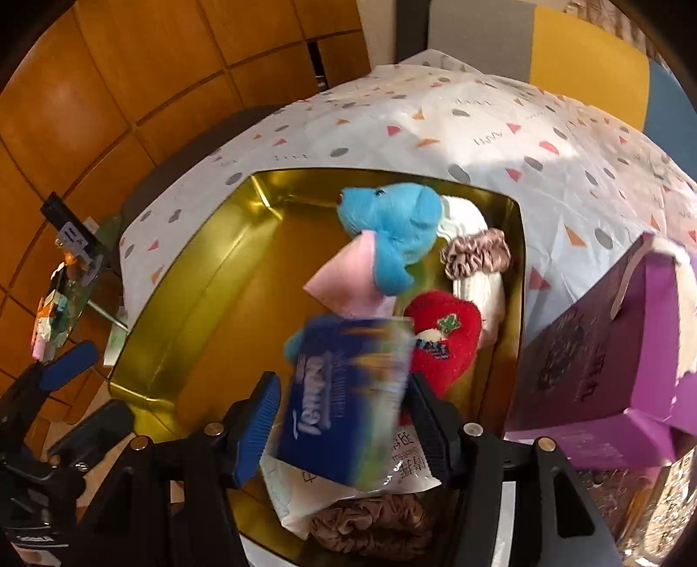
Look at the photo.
Is pixel x=564, y=313 more distant from the camera than 0.4 meters? (Y/N) Answer: N
What distance is the gold tin near x=183, y=279 from the camera at? In meters, please. Answer: 0.233 meters
Pixel x=209, y=380 nearer to the lens than pixel x=262, y=219? (Y/N) Answer: Y
I need to know which of pixel x=203, y=401 and pixel x=505, y=185 is farther from the camera. Answer: Pixel x=505, y=185
How far is the gold tin near x=183, y=279 to pixel x=203, y=401? In meters, please. Answer: 0.120 meters
